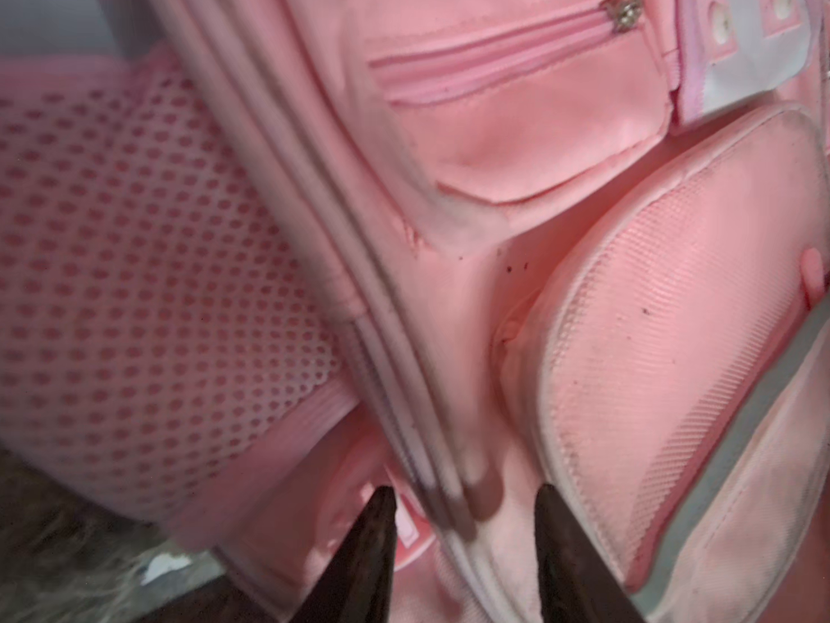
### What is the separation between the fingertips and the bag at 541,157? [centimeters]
About 8 centimeters straight-line.

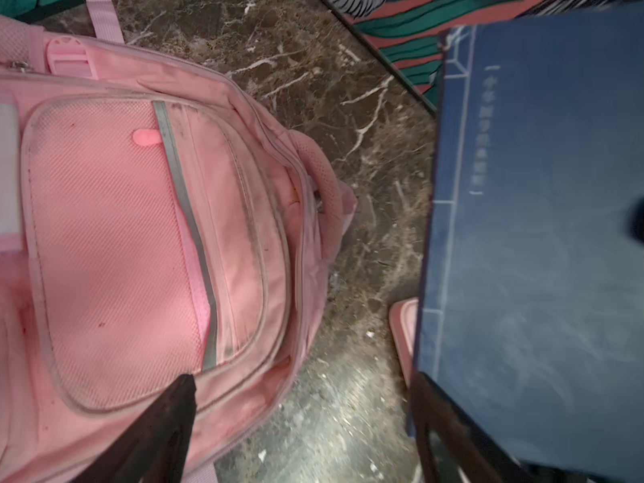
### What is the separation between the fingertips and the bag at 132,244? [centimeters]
About 17 centimeters straight-line.

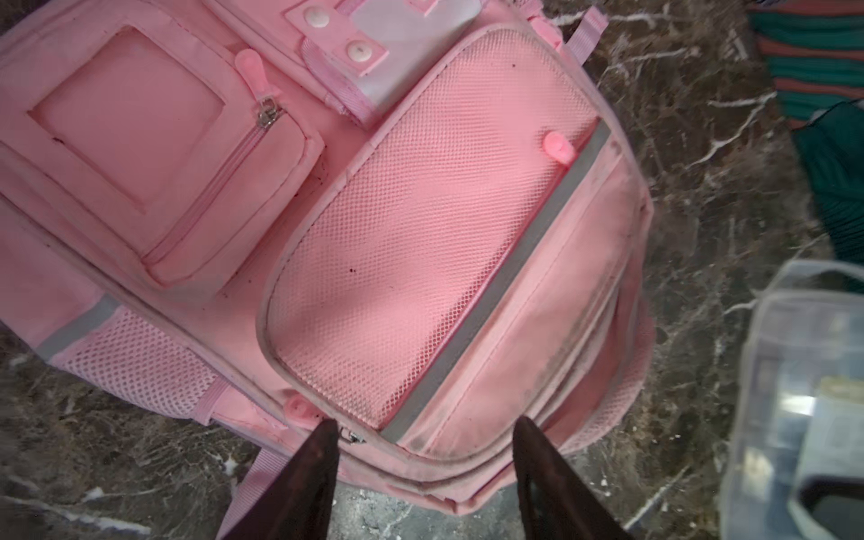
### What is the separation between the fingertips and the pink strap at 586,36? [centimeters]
About 38 centimeters straight-line.

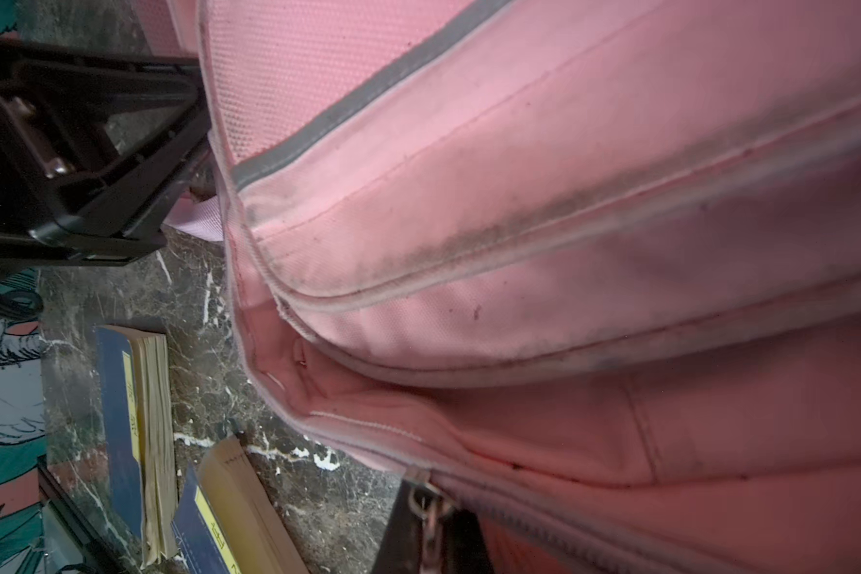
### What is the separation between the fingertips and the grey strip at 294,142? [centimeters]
About 10 centimeters straight-line.

